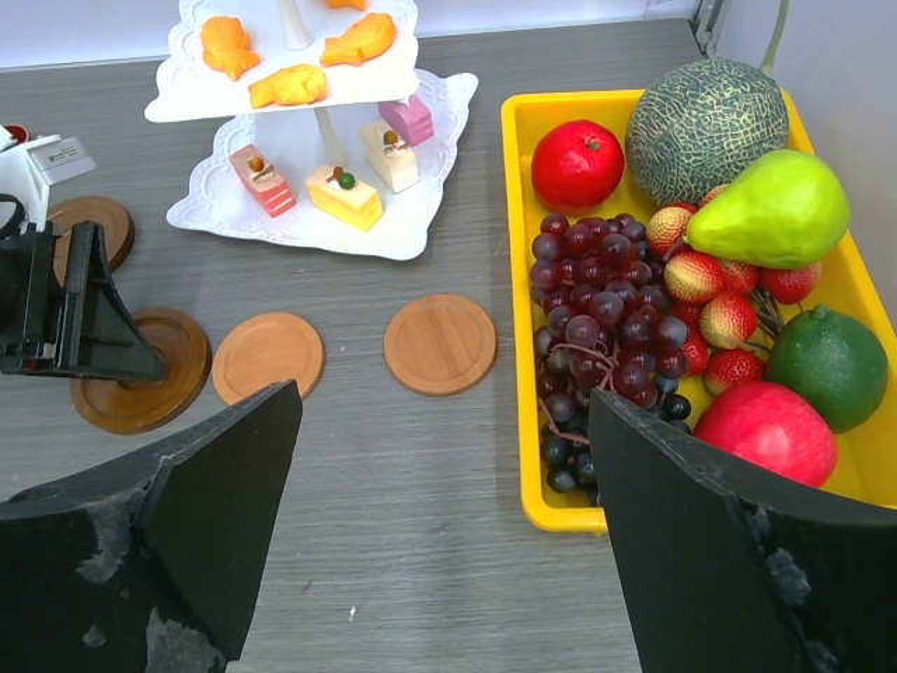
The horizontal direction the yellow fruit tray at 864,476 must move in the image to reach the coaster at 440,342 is left.
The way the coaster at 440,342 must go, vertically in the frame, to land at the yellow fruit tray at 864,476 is down.
